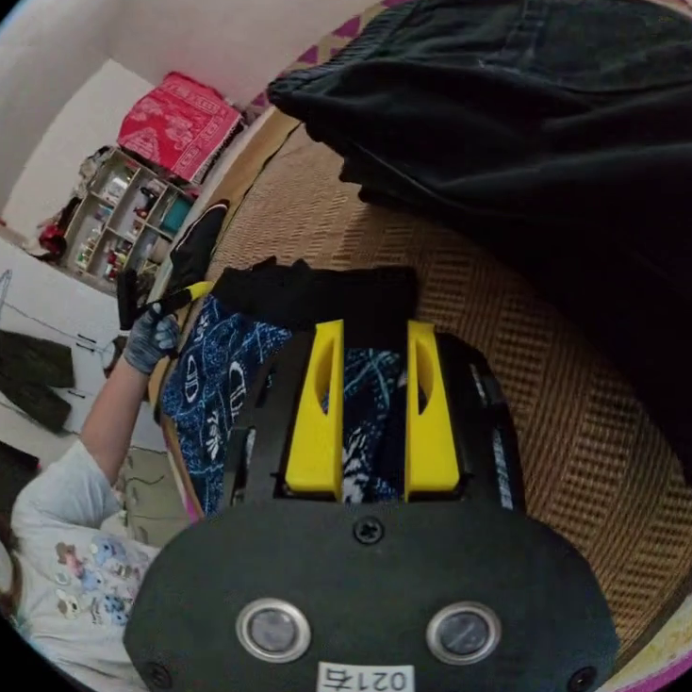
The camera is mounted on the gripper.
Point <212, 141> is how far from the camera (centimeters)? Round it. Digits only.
201
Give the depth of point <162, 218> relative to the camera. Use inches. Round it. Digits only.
90
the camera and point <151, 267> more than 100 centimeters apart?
yes
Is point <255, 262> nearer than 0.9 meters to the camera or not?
yes
